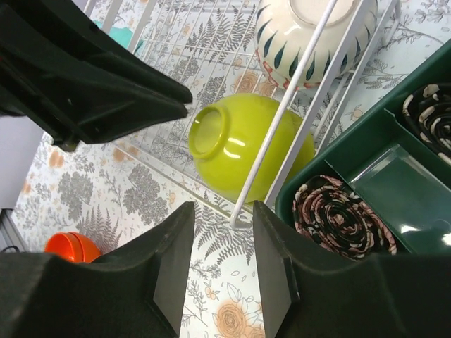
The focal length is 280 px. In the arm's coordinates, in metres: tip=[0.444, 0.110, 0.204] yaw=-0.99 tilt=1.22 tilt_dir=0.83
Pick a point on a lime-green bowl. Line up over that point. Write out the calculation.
Lime-green bowl: at (229, 129)
Where the gripper would land: (298, 224)
Gap right in the picture ≈ -0.036 m
Gap up in the picture ≈ 0.078 m
Picture right, in the arm's axes = (cos(yaw), sin(yaw)) = (cos(-0.99), sin(-0.99)) = (0.549, -0.836)
Picture up, in the arm's axes = (-sin(yaw), cos(yaw)) = (0.836, 0.549)
Move = gap right × picture right + gap up × picture up = -0.036 × (0.549, -0.836) + 0.078 × (0.836, 0.549) = (0.045, 0.073) m
Goal = tip + move = (0.444, 0.110) + (0.045, 0.073) = (0.489, 0.183) m
Length of the move = √(0.045² + 0.073²) = 0.086 m
Lined up before the move (within 0.02 m)? 0.086 ≥ 0.02, so no
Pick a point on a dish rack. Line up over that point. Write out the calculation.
Dish rack: at (187, 53)
Where the gripper would land: (298, 224)
Gap right in the picture ≈ -0.199 m
Gap up in the picture ≈ 0.309 m
Picture right, in the arm's axes = (cos(yaw), sin(yaw)) = (cos(-0.99), sin(-0.99)) = (0.549, -0.836)
Picture up, in the arm's axes = (-sin(yaw), cos(yaw)) = (0.836, 0.549)
Move = gap right × picture right + gap up × picture up = -0.199 × (0.549, -0.836) + 0.309 × (0.836, 0.549) = (0.149, 0.336) m
Goal = tip + move = (0.444, 0.110) + (0.149, 0.336) = (0.593, 0.446) m
Length of the move = √(0.149² + 0.336²) = 0.368 m
Lined up before the move (within 0.02 m)? 0.368 ≥ 0.02, so no
